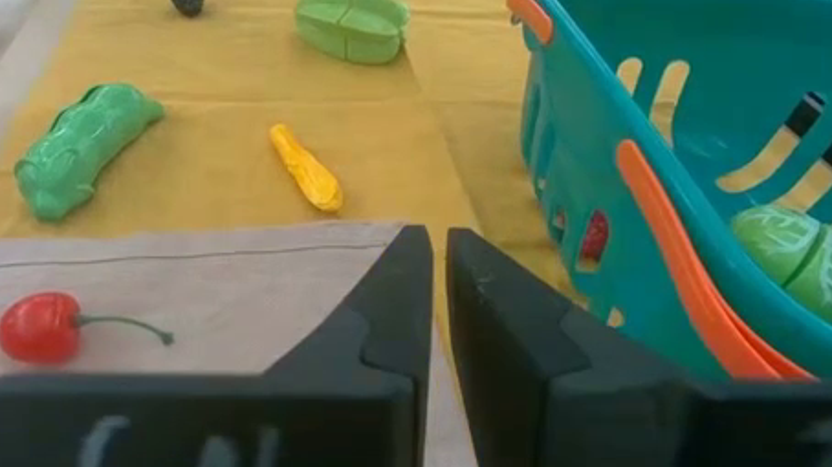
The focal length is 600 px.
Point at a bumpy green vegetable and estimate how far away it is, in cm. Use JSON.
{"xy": [101, 123], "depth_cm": 27.6}
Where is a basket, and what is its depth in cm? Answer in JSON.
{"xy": [777, 44], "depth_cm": 29.2}
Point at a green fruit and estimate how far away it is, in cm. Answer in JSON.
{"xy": [810, 260], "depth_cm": 22.6}
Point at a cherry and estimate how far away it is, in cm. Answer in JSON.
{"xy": [41, 321], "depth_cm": 20.0}
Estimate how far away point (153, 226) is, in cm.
25.7
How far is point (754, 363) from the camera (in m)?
0.127
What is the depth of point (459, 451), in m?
0.198
